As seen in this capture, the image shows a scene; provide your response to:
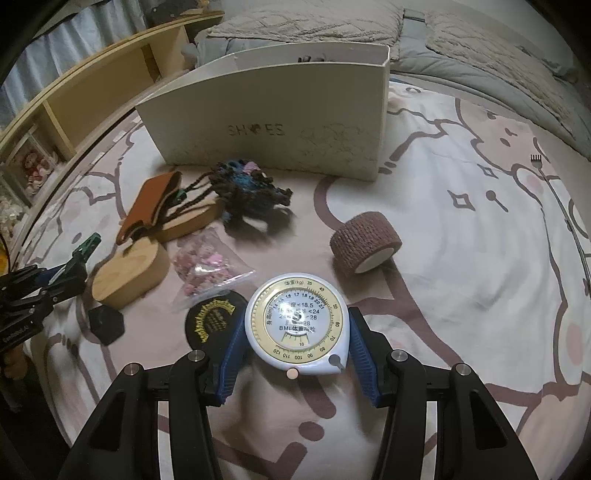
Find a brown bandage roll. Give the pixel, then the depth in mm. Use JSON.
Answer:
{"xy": [363, 243], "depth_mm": 127}

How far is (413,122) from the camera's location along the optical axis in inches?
10.73

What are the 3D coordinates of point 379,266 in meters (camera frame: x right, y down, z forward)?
(0.059, 0.009, 0.157)

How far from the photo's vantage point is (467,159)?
0.723 feet

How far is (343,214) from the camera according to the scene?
0.614 ft

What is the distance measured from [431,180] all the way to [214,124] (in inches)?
9.43

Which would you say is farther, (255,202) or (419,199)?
(419,199)

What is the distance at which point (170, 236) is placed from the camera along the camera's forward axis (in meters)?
0.194

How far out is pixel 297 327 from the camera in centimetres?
10.4

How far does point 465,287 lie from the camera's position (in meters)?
0.137

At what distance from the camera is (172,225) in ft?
0.621

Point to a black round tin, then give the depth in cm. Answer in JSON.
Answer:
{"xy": [214, 321], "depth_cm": 13.2}

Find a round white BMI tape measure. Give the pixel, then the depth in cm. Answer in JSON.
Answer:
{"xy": [297, 321], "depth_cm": 10.6}

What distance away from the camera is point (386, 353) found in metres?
0.078

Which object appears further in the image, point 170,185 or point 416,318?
point 170,185

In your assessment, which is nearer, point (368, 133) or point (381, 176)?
point (368, 133)

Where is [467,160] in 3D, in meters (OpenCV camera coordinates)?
(0.225, -0.124, 0.220)

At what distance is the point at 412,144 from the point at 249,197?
0.734 feet

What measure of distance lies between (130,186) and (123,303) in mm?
215

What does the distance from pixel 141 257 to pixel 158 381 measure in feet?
0.457
